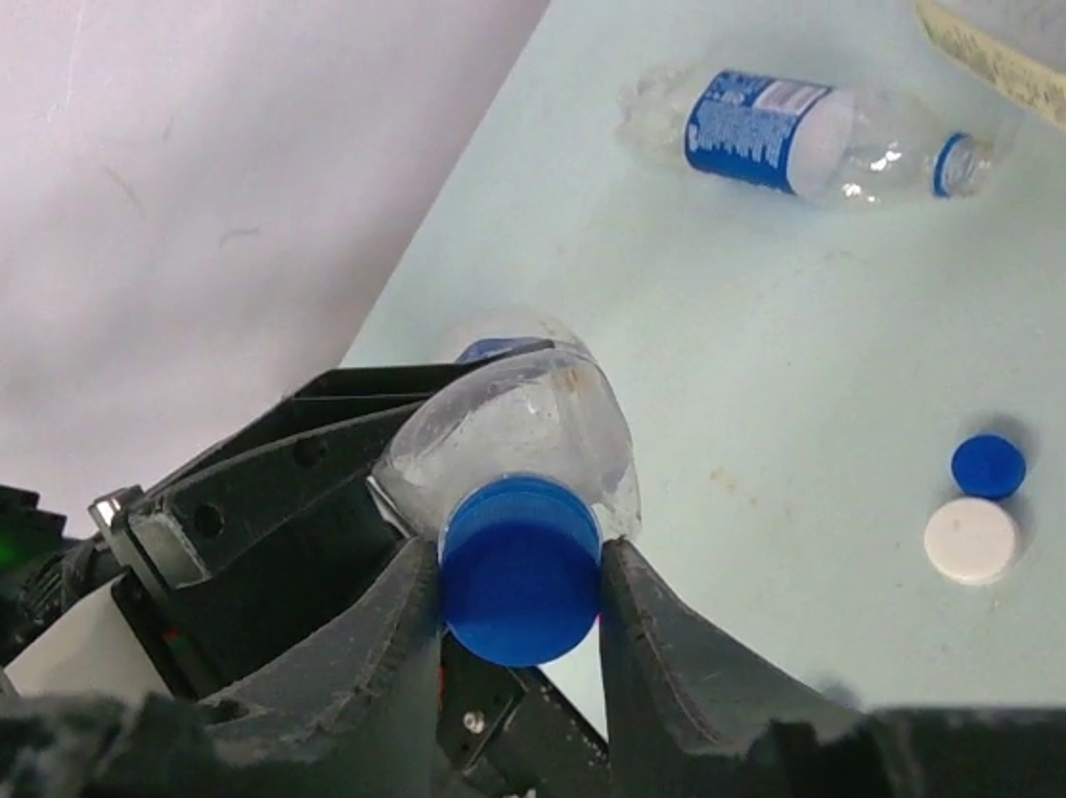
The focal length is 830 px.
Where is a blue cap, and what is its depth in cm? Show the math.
Location: (521, 555)
Opposite edges: (520, 477), (520, 665)
Size in pixels = 665 - 477 = 188 px
True size ≈ 3.3 cm
Distance from the camera = focal length * true size / size in pixels = 830 * 3.3 / 188 = 14.6 cm
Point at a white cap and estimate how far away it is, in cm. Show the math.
Location: (973, 534)
Opposite edges: (972, 498), (972, 584)
Size in pixels = 584 - 498 = 86 px
True size ≈ 4.0 cm
Distance from the camera = focal length * true size / size in pixels = 830 * 4.0 / 86 = 38.6 cm
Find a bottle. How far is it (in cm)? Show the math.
Location: (848, 148)
Opposite edges: (797, 196), (812, 82)
Size in pixels = sqrt((812 - 797)^2 + (196 - 82)^2) = 115 px
True size ≈ 6.1 cm
Distance from the camera = focal length * true size / size in pixels = 830 * 6.1 / 115 = 44.0 cm
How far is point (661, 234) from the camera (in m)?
0.555
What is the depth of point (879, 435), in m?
0.428
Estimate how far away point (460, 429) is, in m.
0.188
